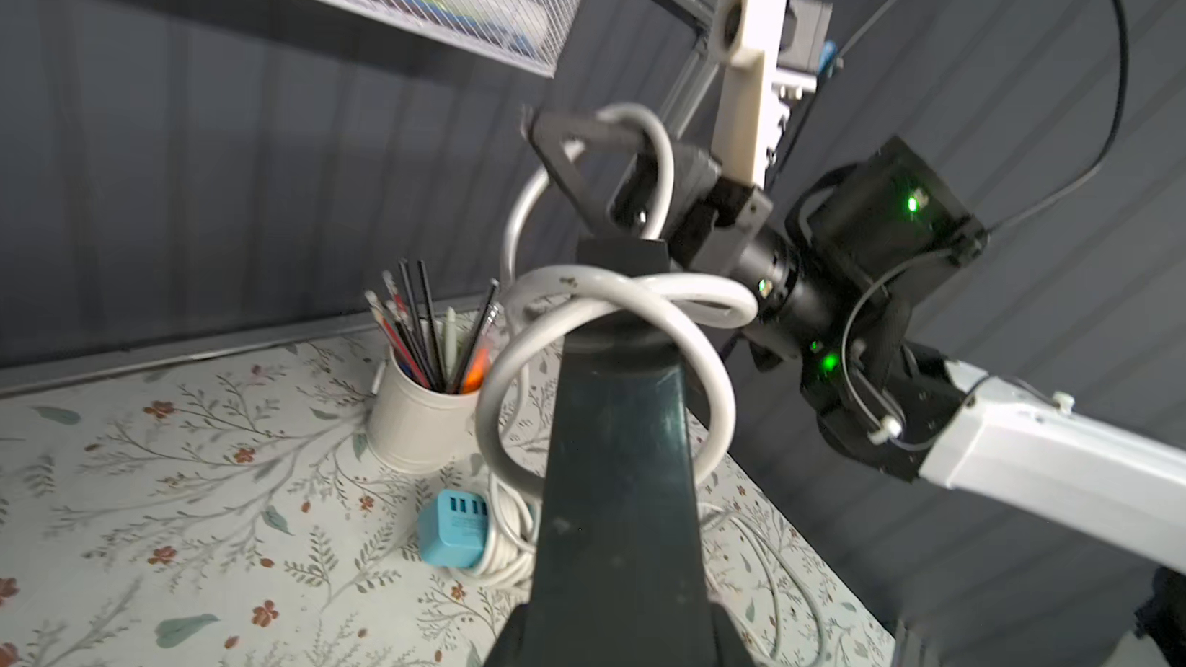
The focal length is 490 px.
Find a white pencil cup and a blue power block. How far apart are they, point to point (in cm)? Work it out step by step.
White pencil cup: pixel (419, 431), depth ≈ 44.8 cm
Blue power block: pixel (453, 521), depth ≈ 40.4 cm
Gap in the image plane ≈ 7.8 cm
Depth gap = 44.8 - 40.4 = 4.4 cm
Distance = √(gap in the image plane² + depth gap²) = √(7.8² + 4.4²) = 9.0 cm
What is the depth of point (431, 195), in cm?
56.1
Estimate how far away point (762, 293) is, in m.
0.266
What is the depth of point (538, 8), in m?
0.378
